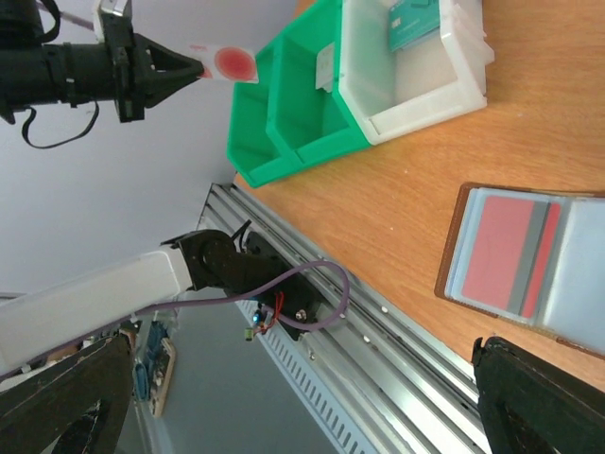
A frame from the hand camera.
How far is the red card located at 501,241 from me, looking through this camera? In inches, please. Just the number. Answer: 11.3
